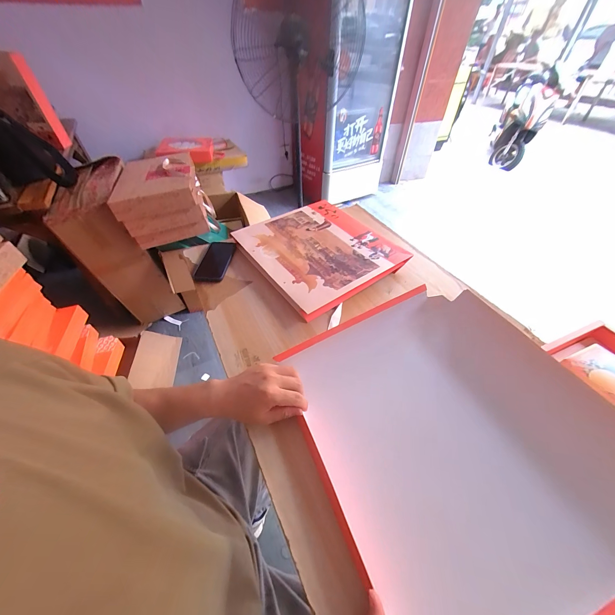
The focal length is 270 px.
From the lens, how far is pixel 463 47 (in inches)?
60.76

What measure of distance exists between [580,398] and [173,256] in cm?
140.8

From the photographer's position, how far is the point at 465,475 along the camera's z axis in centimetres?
40.9

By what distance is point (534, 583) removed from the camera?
0.995 feet

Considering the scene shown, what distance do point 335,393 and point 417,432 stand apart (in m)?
0.16

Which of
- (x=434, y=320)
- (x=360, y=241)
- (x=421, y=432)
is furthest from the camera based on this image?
(x=360, y=241)

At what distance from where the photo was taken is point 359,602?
1.010 ft

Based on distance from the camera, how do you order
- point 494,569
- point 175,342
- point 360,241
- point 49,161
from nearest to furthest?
point 494,569 → point 360,241 → point 49,161 → point 175,342

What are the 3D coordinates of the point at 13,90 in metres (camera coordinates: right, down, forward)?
(-1.180, -0.870, 1.079)

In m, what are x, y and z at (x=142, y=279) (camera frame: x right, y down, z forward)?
(-0.805, -0.137, 1.312)

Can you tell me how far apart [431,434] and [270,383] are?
0.29 metres

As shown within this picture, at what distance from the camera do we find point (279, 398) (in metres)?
0.40

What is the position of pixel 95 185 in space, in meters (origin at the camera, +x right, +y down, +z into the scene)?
(-0.886, -0.511, 1.121)

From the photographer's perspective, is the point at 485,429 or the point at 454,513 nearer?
the point at 454,513

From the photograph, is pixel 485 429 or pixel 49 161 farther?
pixel 49 161

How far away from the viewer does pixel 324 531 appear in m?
0.36

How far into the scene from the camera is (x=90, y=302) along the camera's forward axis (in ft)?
4.11

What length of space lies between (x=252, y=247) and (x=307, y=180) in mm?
2148

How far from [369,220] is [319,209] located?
0.594ft

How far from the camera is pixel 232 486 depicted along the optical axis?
560 millimetres

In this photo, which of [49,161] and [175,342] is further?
[175,342]

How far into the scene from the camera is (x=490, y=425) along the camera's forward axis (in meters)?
0.42

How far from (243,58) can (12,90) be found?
38.79 inches
